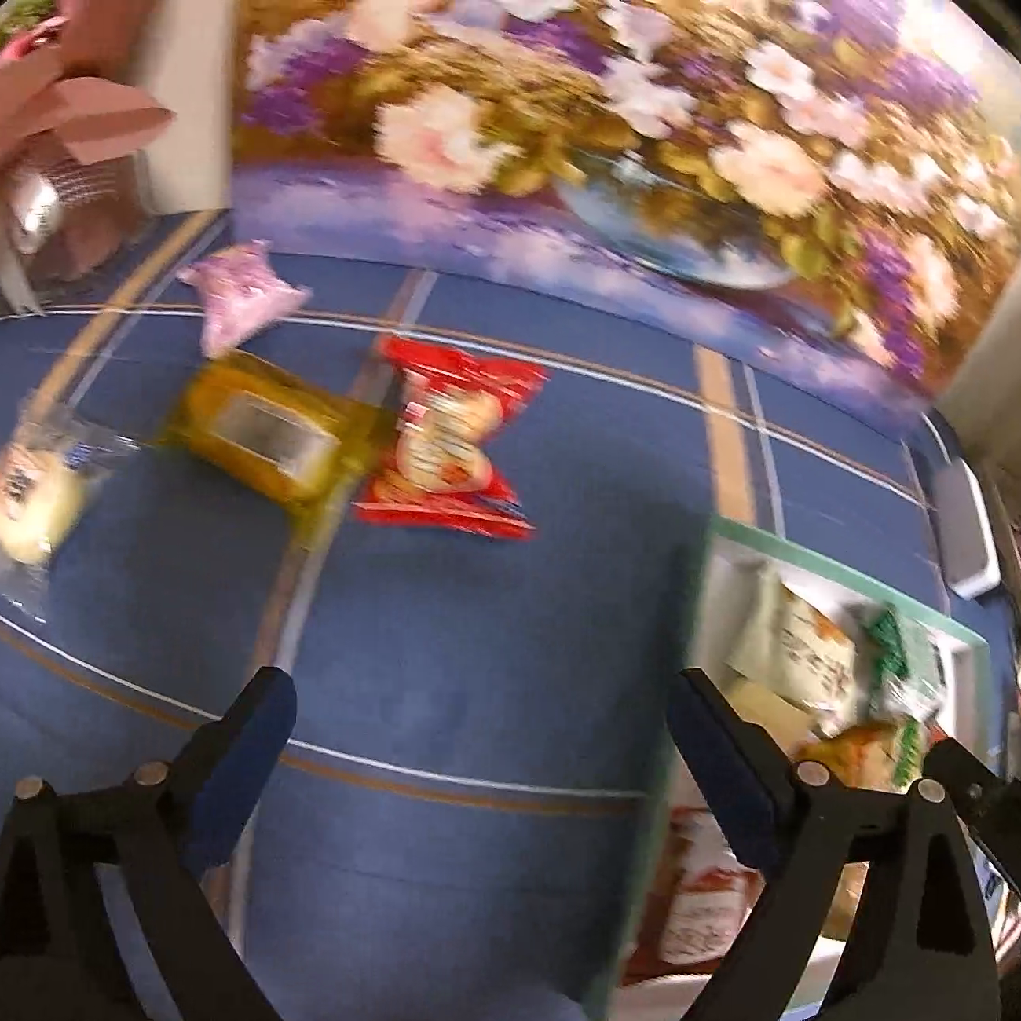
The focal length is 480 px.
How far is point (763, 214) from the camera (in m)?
0.214
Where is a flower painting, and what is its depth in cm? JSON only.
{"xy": [735, 207], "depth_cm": 21.7}
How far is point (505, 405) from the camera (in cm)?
19.1
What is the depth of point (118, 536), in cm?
19.0
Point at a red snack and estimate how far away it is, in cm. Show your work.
Pixel: (438, 477)
Edges: (442, 526), (471, 355)
Size in the image = √((471 - 442)² + (526 - 355)²) = 173 px
Actual size ≈ 7.6 cm
Depth = focal length · actual size / size in the image = 480 · 7.6 / 173 = 21.1 cm
